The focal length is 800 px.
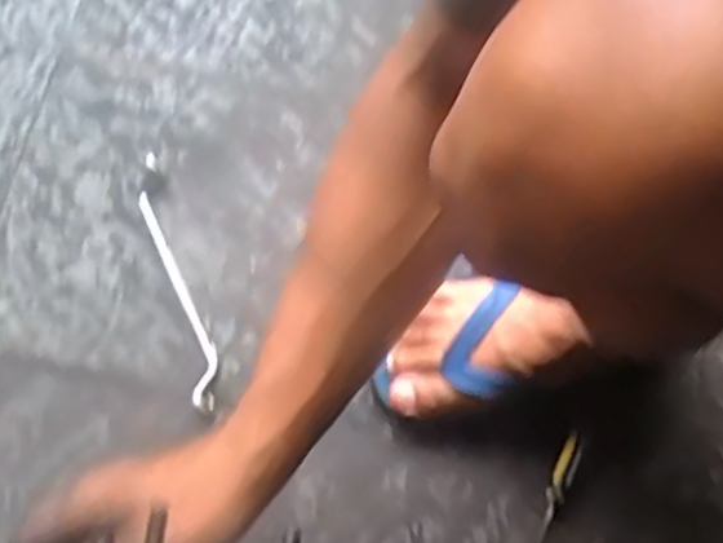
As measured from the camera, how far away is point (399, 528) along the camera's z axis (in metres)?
0.59

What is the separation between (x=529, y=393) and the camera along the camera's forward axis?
61.7 centimetres

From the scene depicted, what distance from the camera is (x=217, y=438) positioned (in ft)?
1.36

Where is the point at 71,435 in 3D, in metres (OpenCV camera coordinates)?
(-0.226, 0.127, 0.616)

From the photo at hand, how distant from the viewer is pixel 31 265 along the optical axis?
2.194 feet

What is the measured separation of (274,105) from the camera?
716 mm

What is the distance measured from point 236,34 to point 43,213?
0.24 m

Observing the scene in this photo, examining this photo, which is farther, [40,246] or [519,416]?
[40,246]

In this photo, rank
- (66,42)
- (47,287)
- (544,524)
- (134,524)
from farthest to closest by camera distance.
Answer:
(66,42) > (47,287) > (544,524) > (134,524)

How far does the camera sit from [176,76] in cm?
73.0

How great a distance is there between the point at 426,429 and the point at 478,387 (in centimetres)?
5.5

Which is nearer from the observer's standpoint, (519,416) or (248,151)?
(519,416)

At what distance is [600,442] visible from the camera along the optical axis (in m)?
0.60

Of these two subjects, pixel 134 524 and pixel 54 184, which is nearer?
pixel 134 524

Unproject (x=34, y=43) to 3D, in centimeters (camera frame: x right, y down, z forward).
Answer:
(-30.6, -21.3, 73.6)

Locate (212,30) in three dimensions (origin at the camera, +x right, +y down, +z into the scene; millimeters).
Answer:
(-140, -226, 745)

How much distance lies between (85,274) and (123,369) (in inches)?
3.55

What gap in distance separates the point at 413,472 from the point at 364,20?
1.337 feet

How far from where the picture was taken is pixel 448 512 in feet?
1.95

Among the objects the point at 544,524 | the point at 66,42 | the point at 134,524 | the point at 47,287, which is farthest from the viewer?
the point at 66,42

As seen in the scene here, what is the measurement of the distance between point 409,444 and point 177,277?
0.763 ft

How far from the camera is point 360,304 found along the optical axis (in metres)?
0.42

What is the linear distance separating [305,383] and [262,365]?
0.03 metres
